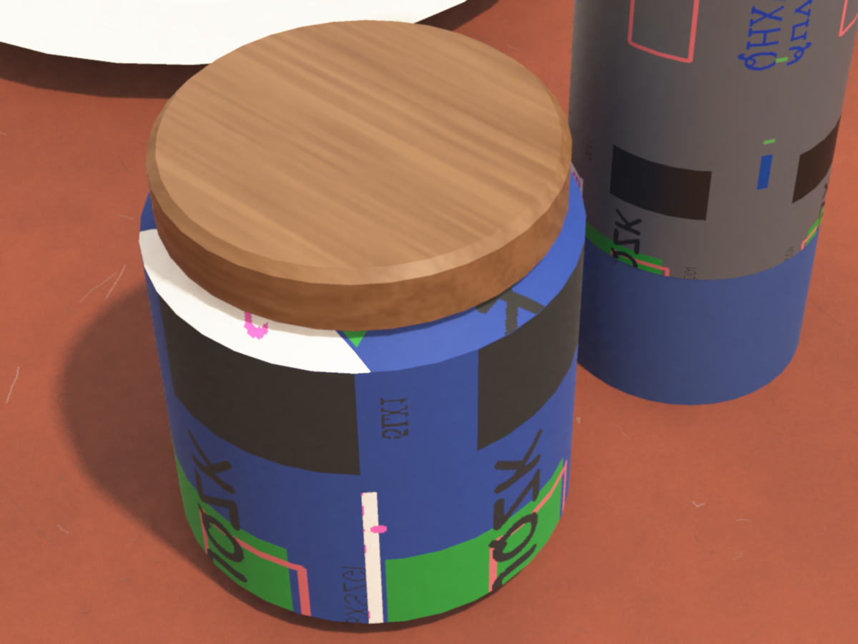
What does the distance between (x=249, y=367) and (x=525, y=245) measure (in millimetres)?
55

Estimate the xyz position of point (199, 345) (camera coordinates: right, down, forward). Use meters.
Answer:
(-0.042, 0.004, 0.323)

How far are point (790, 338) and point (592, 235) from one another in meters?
0.06

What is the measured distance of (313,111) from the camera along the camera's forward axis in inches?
13.17

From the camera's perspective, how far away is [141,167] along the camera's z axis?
483mm

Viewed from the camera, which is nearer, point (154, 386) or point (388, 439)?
point (388, 439)

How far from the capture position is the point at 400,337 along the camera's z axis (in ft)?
1.02

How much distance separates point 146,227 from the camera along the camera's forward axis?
1.111ft

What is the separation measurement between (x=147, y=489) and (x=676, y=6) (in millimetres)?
160

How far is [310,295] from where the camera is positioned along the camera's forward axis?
304 millimetres

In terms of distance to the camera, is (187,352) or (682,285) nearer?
(187,352)

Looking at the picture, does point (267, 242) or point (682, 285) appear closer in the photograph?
point (267, 242)

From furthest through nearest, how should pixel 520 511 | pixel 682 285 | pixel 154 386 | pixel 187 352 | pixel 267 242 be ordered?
1. pixel 154 386
2. pixel 682 285
3. pixel 520 511
4. pixel 187 352
5. pixel 267 242

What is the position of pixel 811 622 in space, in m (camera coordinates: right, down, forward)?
(0.081, 0.063, 0.368)

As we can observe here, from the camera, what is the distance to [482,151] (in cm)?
32.5

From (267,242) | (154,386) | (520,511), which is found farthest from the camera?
(154,386)

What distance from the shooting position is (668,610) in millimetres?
370

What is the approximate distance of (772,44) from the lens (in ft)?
1.13

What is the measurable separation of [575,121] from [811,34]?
6.0 centimetres

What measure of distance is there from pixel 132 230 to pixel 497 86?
15.5cm

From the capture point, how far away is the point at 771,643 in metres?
0.36

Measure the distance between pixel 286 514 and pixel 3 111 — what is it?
0.21 metres

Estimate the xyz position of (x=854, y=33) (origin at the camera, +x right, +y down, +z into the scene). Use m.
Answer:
(0.088, -0.060, 0.362)
